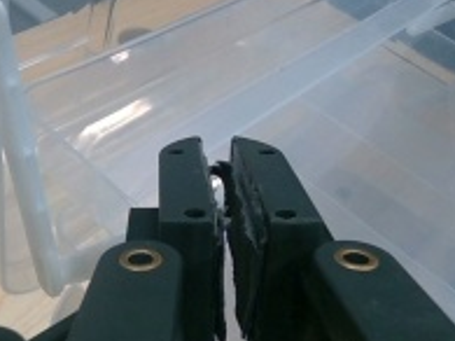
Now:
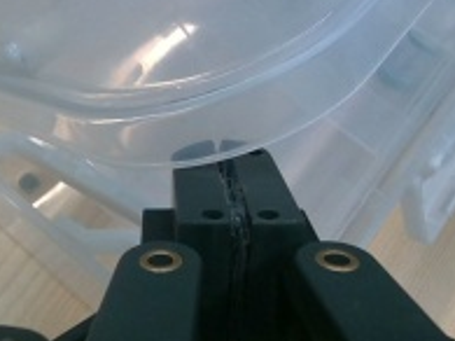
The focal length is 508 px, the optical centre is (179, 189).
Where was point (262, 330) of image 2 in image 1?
on the gripper
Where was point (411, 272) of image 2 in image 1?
out of view
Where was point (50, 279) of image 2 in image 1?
out of view
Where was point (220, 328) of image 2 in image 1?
on the gripper
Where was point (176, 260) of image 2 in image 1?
on the gripper
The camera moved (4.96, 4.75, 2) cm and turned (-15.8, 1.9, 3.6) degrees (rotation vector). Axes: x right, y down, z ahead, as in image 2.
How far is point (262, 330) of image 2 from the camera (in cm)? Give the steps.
Same point in image 1: it moves with the camera, so can't triangulate
Depth: about 9.0 cm
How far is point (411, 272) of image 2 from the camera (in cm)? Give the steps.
Same point in image 1: out of view, so can't triangulate
Depth: about 30.0 cm
